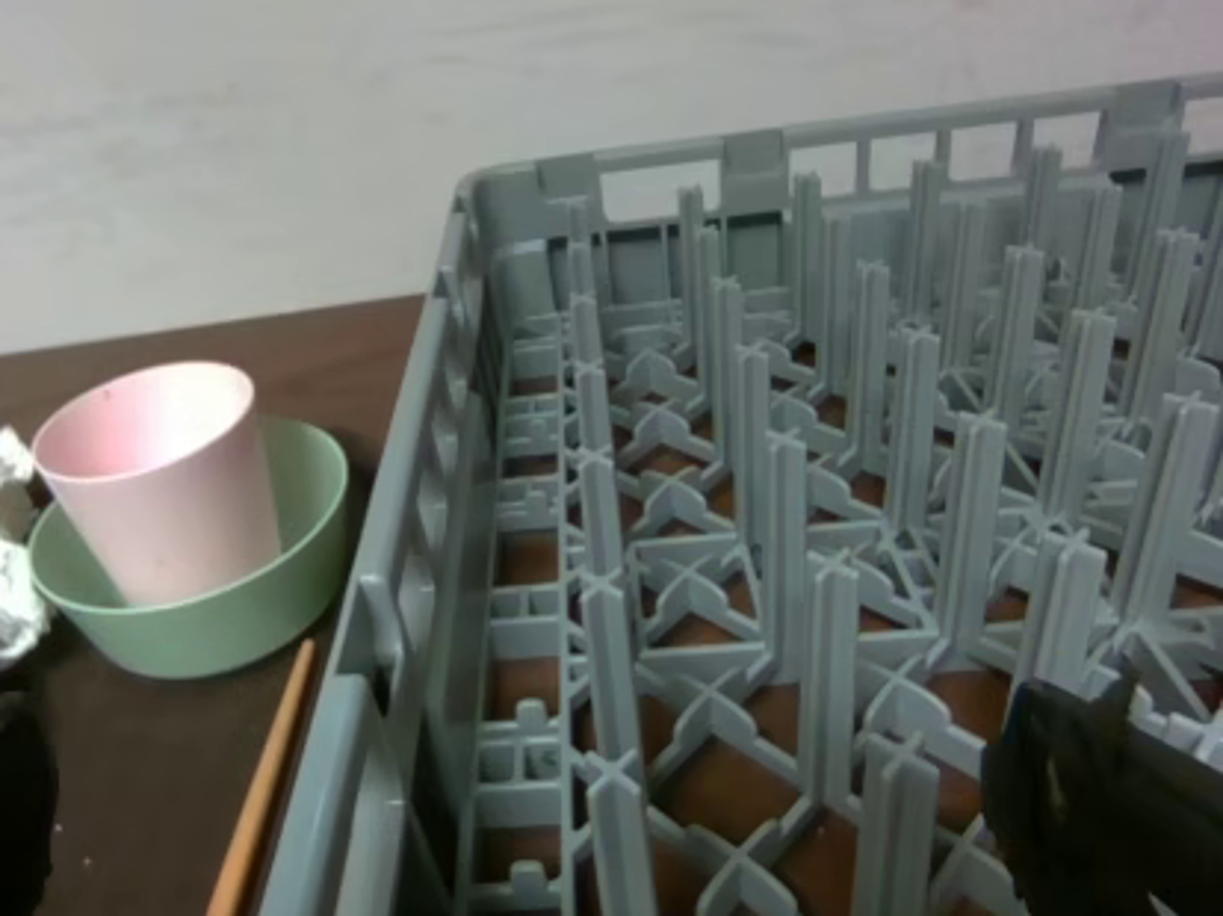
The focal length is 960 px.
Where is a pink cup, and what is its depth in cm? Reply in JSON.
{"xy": [175, 409], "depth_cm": 35.2}
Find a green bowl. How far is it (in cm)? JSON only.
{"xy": [196, 636], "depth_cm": 31.6}
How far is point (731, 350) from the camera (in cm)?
39.8
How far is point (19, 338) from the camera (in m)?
0.640
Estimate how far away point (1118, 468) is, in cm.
34.0
